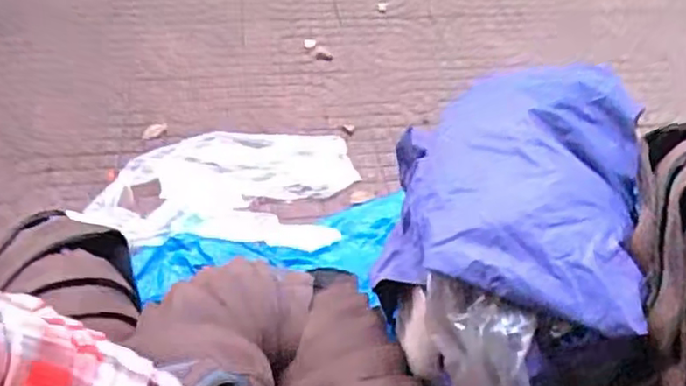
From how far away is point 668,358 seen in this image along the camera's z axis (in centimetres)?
61.5

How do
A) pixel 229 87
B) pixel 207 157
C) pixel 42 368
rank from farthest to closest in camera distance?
pixel 229 87 > pixel 207 157 > pixel 42 368

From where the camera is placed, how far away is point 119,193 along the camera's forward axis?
44.51 inches

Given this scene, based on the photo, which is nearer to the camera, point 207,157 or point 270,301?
point 270,301

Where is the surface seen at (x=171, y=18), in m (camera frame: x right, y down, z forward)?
(-0.411, -0.418, 1.520)

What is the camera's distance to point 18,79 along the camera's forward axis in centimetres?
139.1

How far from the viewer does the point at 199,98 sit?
134.2cm

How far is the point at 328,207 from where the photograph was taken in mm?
1152

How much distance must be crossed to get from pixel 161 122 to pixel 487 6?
105.4 cm

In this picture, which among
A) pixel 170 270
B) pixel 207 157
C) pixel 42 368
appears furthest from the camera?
pixel 207 157

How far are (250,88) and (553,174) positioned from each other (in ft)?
2.931

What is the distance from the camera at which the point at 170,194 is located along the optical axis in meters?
1.138

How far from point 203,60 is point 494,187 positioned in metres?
0.977

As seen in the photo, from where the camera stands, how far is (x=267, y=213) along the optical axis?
3.721ft

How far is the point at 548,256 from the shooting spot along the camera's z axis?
0.624 meters

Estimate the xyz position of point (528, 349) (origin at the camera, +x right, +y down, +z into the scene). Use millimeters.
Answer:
(182, 154, 620)

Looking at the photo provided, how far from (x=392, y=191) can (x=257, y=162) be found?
0.255 meters

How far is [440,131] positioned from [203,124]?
25.51 inches

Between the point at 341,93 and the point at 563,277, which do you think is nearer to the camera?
the point at 563,277

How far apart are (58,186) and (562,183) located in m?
0.899

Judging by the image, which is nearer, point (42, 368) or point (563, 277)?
point (42, 368)

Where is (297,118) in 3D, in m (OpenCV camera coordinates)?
(-0.094, -0.156, 1.322)

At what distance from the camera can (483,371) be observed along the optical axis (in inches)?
24.71
